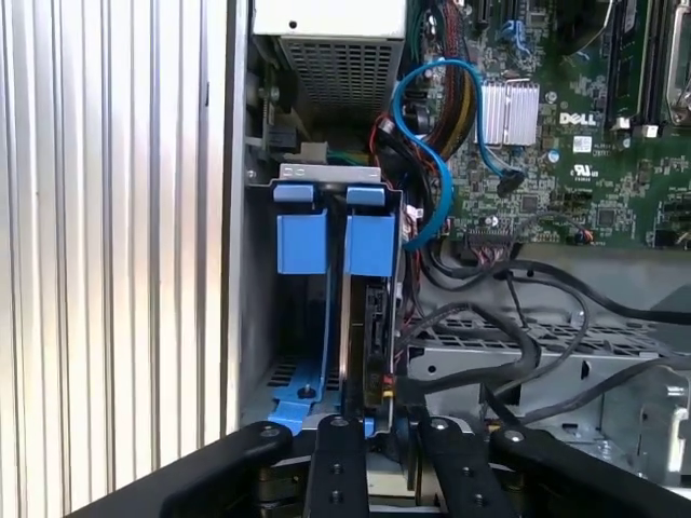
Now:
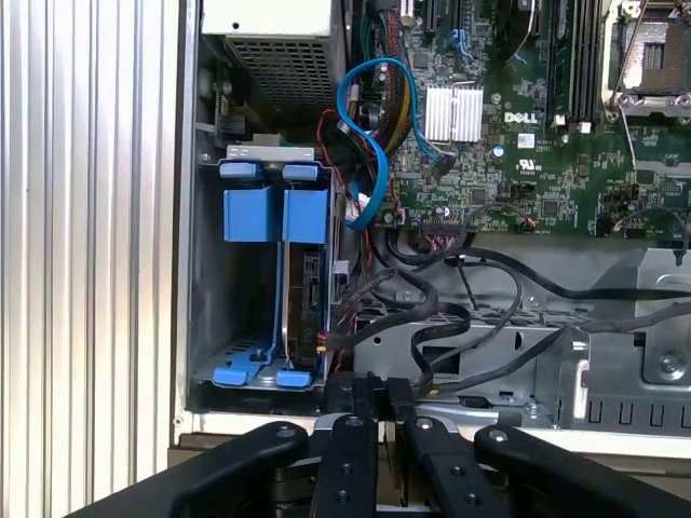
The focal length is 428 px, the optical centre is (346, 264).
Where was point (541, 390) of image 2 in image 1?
[610, 423]
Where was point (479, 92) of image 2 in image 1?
[535, 90]
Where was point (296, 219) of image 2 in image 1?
[360, 249]
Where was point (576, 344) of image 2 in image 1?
[671, 389]
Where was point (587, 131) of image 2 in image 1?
[654, 135]
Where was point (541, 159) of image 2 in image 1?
[598, 164]
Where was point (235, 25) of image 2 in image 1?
[292, 24]
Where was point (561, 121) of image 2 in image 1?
[626, 124]
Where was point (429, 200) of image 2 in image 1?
[475, 208]
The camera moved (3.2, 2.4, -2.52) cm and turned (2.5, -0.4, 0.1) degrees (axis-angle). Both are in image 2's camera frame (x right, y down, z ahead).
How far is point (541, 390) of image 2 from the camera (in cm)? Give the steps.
Same point in image 1: (610, 423)
Lens distortion: small
Corrected for the turn = (610, 423) rotated by (-2.5, 0.4, -0.1) degrees = (619, 445)
Shift in x = 619 − 541 = 78 px
Pixels from centre = 619 − 346 = 273 px
Depth = (focal length × move right − pixels from centre × move ahead) ÷ shift = (428 × 3.2 − 273 × (-2.52)) ÷ 78 = (1369.6 − (-687.96)) ÷ 78 = 2057.56 ÷ 78 = 26.4 cm
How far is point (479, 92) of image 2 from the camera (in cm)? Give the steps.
Same point in image 1: (535, 90)
Lens distortion: small
Corrected for the turn = (535, 90) rotated by (-2.5, 0.4, -0.1) degrees = (535, 111)
Shift in x = 535 − 479 = 56 px
Pixels from centre = 535 − 346 = 189 px
Depth = (focal length × move right − pixels from centre × move ahead) ÷ shift = (428 × 3.2 − 189 × (-2.52)) ÷ 56 = (1369.6 − (-476.28)) ÷ 56 = 1845.88 ÷ 56 = 33.0 cm
